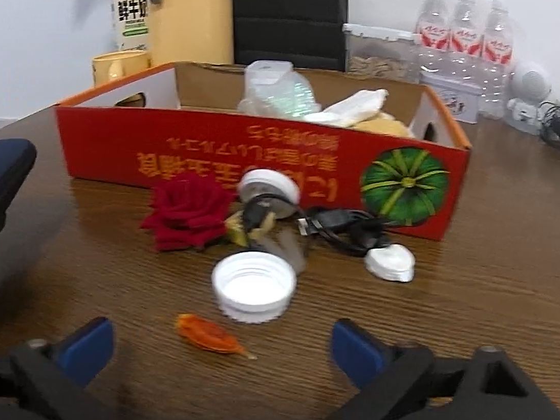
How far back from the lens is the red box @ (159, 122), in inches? The depth is 11 in.
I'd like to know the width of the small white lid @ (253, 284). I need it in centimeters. I'd say 4 cm.
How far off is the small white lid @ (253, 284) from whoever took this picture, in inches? Roughly 8 in from the viewpoint.
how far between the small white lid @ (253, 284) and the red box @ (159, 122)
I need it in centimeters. I'd say 15 cm.
